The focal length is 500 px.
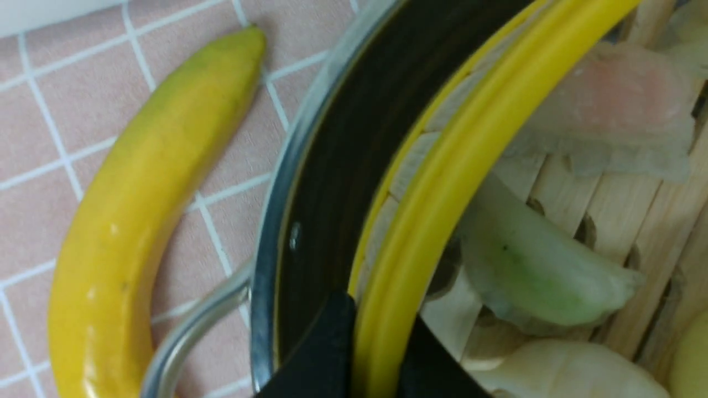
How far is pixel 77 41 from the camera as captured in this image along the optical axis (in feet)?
0.697

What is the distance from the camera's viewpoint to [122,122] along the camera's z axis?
20.8 centimetres

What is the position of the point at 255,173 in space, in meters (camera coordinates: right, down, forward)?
(-0.042, -0.013, 0.207)

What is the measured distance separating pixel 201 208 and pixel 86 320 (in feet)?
0.193

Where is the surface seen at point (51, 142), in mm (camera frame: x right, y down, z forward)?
(-128, -26, 211)

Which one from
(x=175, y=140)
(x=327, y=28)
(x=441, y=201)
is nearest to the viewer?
(x=441, y=201)

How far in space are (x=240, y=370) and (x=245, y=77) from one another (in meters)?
0.119

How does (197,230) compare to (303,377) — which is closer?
(303,377)

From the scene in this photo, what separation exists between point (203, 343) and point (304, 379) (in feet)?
0.470

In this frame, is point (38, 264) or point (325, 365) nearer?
point (325, 365)

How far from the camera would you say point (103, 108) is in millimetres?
210

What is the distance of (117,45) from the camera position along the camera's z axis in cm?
21.2

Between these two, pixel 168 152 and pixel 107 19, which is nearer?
pixel 168 152

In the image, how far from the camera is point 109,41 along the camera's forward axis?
212mm

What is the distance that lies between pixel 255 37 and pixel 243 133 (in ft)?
0.129

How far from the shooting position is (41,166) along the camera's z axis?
0.692 ft

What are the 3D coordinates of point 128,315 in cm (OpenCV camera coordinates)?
(-8.5, 4.1, 18.7)

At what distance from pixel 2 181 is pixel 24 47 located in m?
0.058

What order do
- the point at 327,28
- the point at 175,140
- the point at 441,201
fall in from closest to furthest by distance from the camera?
the point at 441,201
the point at 175,140
the point at 327,28

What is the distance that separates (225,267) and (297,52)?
0.311 feet

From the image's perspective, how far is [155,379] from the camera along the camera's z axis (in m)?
0.188

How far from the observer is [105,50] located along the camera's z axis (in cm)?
21.2

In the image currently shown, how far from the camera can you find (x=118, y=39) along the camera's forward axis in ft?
0.696
